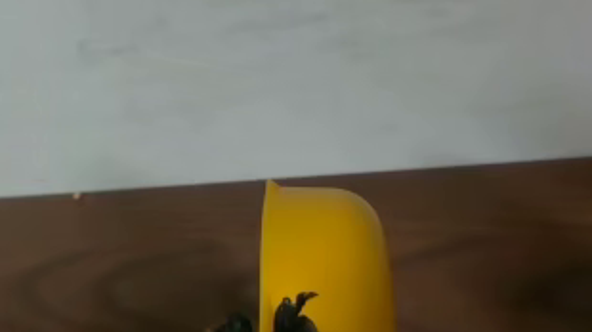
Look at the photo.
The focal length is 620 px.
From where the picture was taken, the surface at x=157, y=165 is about 518mm away.
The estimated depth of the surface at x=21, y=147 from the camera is 540mm.
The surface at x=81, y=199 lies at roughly 569mm from the camera.
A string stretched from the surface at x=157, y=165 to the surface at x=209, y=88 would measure 106mm.
